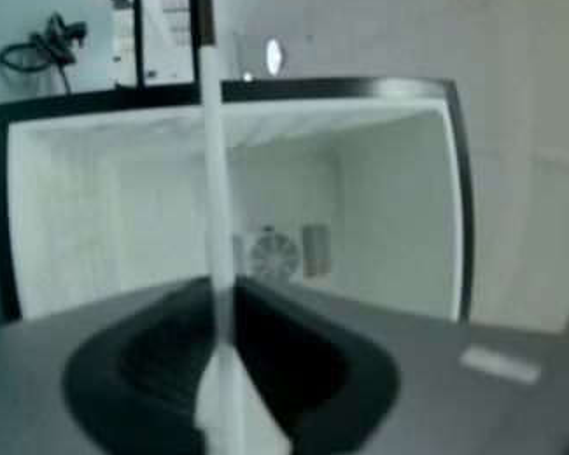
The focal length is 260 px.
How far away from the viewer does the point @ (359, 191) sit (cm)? The camera is 38 cm from the point @ (359, 191).
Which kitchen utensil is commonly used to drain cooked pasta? A colander
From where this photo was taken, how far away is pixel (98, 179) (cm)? Close to 29 cm.
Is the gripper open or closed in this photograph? It cannot be clearly determined from this view whether the gripper is open or closed.
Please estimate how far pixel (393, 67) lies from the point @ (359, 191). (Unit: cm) About 319 cm, straight-line.
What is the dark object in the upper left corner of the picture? A coiled black cable
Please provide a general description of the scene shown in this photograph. The photograph shows the pale, empty-looking interior of a dark-rimmed, box-like container or appliance, with a round, fan-like feature inside. A thin white rod runs vertically through the view, and a blurred grey and black part of the gripper fills the foreground. A dark coiled cable lies on a light surface beyond the container.
